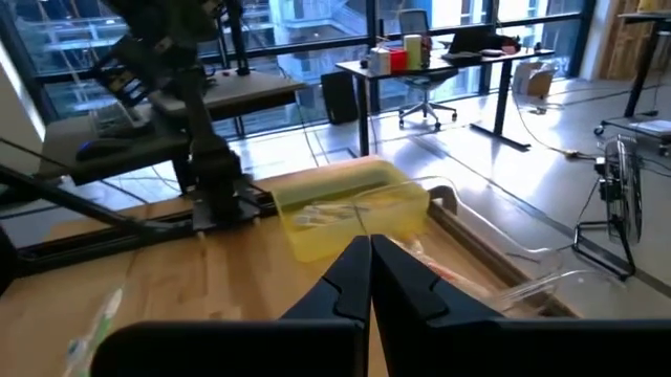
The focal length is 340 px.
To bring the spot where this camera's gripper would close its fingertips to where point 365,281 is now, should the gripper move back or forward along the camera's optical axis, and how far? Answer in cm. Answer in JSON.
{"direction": "back", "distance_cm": 3.7}

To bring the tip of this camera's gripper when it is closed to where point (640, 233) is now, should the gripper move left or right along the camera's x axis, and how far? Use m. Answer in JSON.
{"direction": "right", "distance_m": 1.265}

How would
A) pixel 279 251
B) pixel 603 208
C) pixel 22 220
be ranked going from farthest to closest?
pixel 22 220 → pixel 603 208 → pixel 279 251

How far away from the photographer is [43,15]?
272.7 cm

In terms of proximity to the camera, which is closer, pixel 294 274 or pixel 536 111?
pixel 294 274

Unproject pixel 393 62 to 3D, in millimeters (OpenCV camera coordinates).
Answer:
(340, -837, 2247)

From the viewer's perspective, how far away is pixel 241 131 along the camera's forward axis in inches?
138.14

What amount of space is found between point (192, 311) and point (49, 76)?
3476 mm

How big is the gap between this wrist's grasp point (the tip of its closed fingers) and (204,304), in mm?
452

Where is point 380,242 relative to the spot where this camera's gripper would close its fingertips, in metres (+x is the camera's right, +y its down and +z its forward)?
(0.000, -0.003, -0.012)

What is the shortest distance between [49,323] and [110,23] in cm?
331.2

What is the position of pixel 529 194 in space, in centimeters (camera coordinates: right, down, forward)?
(126.7, 4.0, 228.2)

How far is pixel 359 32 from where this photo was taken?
3.53 meters

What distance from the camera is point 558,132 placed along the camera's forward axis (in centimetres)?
316.7

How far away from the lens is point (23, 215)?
237.8cm

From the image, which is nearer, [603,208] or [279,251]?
[279,251]

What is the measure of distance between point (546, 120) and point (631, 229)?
7.700 ft

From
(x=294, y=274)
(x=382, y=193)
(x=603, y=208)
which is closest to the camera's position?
(x=294, y=274)

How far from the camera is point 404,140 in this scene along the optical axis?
330.8 centimetres

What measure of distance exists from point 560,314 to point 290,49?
11.413ft

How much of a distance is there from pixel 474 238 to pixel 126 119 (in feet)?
3.53

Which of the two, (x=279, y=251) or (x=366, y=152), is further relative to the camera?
(x=366, y=152)

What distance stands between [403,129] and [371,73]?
1.40m

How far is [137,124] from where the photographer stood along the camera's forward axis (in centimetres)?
100.4

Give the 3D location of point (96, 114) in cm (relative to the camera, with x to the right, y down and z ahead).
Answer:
(-85.2, -25.6, 116.5)

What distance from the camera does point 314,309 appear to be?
6.0 cm

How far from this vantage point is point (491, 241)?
0.54 m
